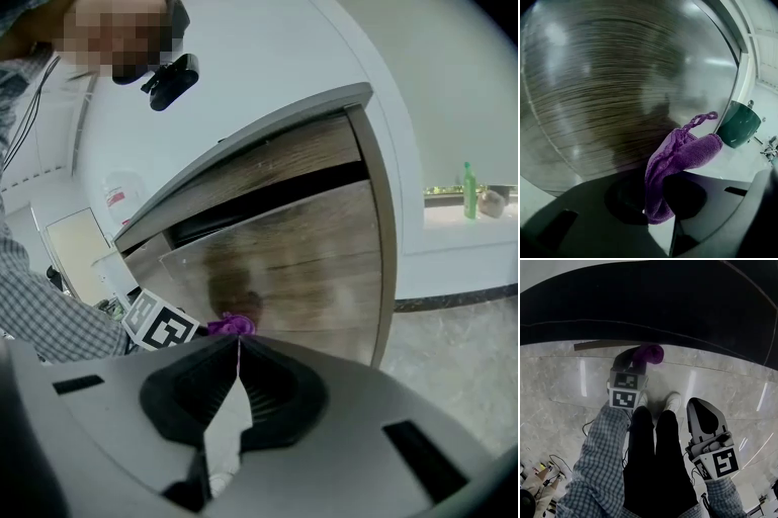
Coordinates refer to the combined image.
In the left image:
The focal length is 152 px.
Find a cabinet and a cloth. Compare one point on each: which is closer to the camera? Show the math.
Cabinet: at (306, 254), depth ≈ 18.3 cm
Cloth: at (233, 325), depth ≈ 26.7 cm
Depths: 18.3 < 26.7
Closer: cabinet
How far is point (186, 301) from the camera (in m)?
0.344
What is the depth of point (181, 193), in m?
0.243
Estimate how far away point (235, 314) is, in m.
0.289
